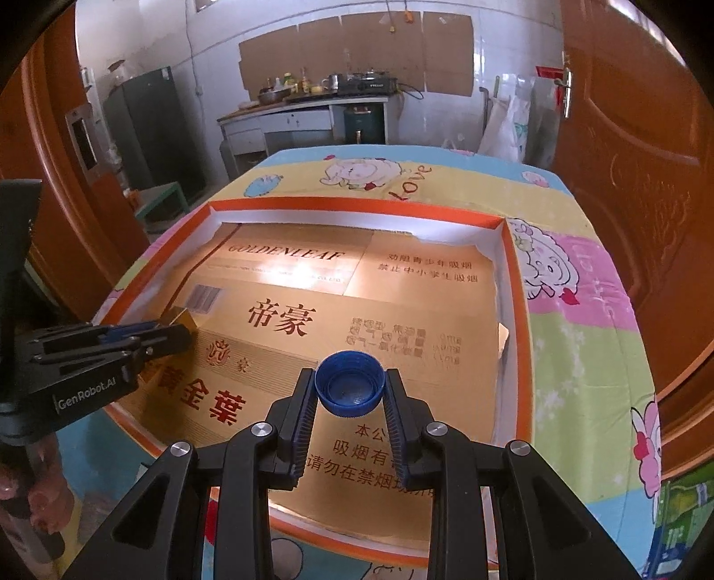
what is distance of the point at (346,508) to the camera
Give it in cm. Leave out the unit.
10.5

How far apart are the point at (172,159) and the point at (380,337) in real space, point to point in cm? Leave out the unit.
284.4

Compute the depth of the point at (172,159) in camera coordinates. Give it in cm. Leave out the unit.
193.6

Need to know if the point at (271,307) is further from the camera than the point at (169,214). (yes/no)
no

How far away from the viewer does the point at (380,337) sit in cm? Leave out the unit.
16.3

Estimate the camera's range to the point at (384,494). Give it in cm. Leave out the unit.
10.8

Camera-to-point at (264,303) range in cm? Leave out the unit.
18.8

